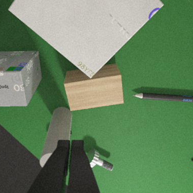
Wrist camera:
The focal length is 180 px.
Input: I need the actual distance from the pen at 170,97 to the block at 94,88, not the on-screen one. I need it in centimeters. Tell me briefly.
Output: About 10.1 cm.
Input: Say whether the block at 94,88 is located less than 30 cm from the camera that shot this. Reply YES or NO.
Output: YES
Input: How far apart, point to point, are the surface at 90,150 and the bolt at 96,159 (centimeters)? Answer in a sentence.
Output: It's about 2.1 cm.
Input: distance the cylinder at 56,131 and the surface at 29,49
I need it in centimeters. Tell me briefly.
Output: About 9.4 cm.
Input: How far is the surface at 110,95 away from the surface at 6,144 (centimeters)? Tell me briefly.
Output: Roughly 145.6 cm in a straight line.
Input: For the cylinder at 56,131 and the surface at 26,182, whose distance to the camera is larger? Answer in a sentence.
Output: The surface at 26,182 lies farther out.
